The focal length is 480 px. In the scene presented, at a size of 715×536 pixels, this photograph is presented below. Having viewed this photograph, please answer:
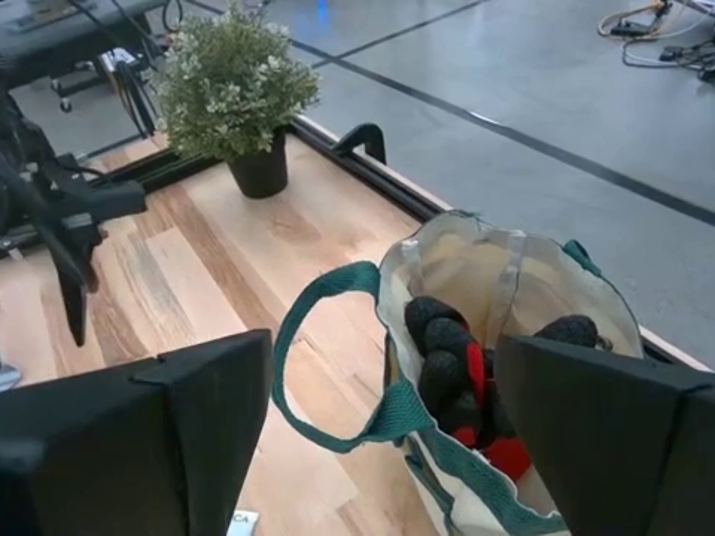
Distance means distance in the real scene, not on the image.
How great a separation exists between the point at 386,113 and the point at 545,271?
2.578 meters

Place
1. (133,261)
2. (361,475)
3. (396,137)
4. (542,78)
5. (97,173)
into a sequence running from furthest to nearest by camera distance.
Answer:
1. (542,78)
2. (396,137)
3. (97,173)
4. (133,261)
5. (361,475)

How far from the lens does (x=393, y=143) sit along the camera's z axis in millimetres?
2492

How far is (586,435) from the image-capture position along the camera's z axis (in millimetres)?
80

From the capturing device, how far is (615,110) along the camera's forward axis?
2.458m

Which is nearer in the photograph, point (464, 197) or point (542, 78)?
point (464, 197)

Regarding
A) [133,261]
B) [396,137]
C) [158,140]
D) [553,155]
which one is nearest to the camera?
[133,261]

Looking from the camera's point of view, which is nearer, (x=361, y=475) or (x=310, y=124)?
(x=361, y=475)

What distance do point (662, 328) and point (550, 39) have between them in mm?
2424

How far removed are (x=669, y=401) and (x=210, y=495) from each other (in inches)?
2.66

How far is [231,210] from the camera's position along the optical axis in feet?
2.070

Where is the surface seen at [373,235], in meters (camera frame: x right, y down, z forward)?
(0.017, -0.037, 0.558)

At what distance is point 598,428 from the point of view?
0.078 m

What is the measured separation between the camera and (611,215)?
189.7 cm

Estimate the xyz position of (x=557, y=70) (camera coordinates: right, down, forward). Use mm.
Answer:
(1167, -1153, 2867)

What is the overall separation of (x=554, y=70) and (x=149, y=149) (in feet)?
9.025

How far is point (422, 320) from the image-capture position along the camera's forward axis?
27.6 cm

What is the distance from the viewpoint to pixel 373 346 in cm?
44.1

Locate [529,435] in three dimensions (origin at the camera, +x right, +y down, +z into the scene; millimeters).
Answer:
(34, 33, 97)

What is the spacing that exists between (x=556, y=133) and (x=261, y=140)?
219.4 cm

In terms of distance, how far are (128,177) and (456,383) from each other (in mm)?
629

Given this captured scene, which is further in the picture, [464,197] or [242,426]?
[464,197]

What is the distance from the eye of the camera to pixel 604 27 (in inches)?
128.49
